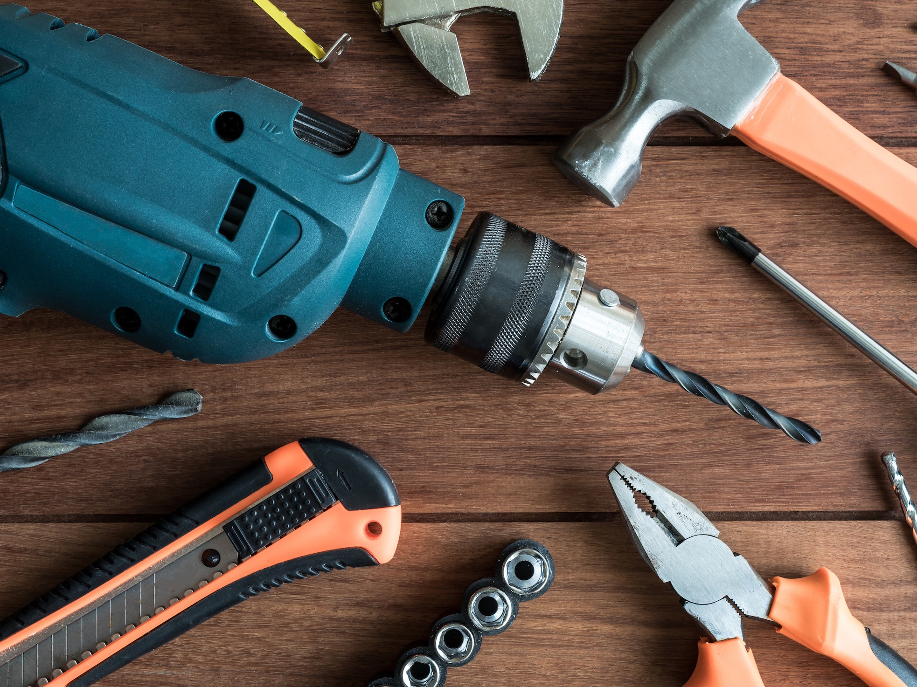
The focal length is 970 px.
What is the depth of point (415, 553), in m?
0.348
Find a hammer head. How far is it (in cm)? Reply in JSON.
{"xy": [696, 65], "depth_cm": 31.9}
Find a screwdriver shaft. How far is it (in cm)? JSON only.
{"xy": [852, 334], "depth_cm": 33.5}
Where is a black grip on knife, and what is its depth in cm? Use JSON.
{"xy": [135, 551], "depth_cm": 33.0}
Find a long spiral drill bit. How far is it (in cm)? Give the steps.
Position in the image: (727, 397)
Edges: (637, 357), (819, 440)
Apparent size = sqrt((819 - 637)**2 + (440 - 357)**2) = 200 px
Real size ~ 6.8 cm
Depth = focal length * real size / apparent size = 970 * 6.8 / 200 = 33.0 cm
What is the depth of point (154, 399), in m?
0.346
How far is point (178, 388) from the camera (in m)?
0.346
